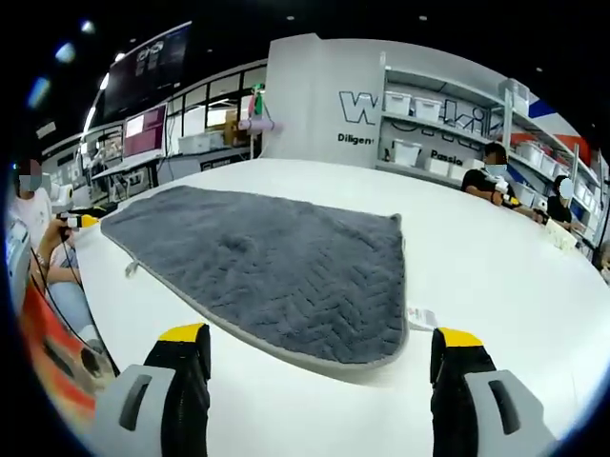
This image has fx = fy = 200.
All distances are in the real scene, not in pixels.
Tell me how far it is between the spot at pixel (321,231) and the spot at pixel (315,186). Round it. Answer: 33 centimeters
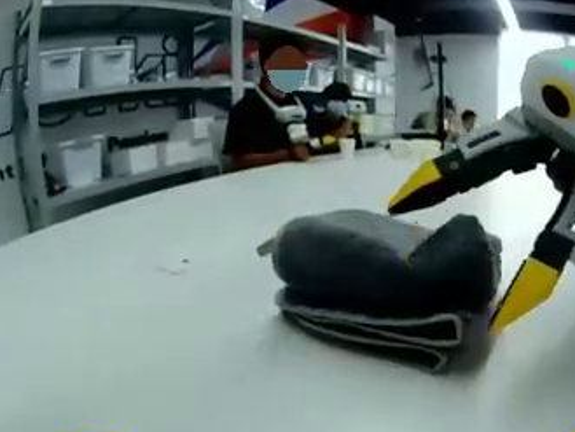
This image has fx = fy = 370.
Tell me how far it is between the spot at pixel (511,90) and the spot at pixel (381,266). Round it. Answer: 637 centimeters
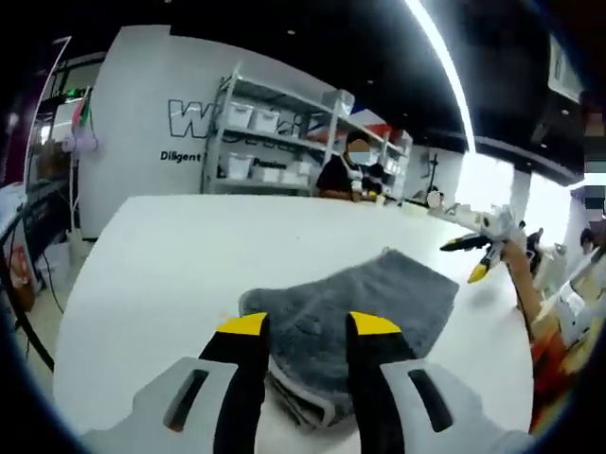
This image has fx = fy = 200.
Tell me how far it is between the spot at pixel (368,119) and the spot at pixel (457,124). Round it. Answer: 229 centimeters
